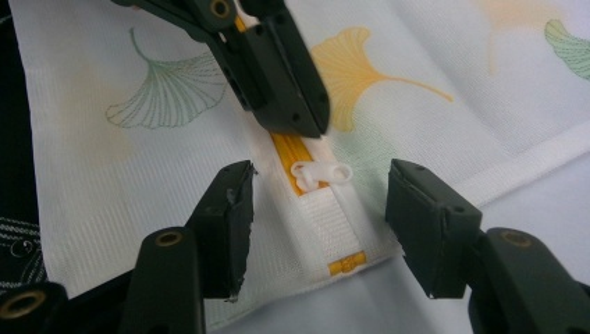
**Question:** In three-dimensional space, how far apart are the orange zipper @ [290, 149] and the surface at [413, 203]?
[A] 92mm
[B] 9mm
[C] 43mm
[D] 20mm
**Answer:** C

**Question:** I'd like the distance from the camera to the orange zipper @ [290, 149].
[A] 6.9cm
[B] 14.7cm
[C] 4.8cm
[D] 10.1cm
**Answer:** D

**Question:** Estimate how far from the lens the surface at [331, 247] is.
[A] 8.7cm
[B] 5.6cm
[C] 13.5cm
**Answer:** A

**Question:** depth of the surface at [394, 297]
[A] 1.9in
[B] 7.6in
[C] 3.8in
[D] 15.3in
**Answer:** C

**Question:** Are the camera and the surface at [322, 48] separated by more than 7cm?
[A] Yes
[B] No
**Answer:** A

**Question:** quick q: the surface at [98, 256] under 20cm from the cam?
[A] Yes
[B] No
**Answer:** A

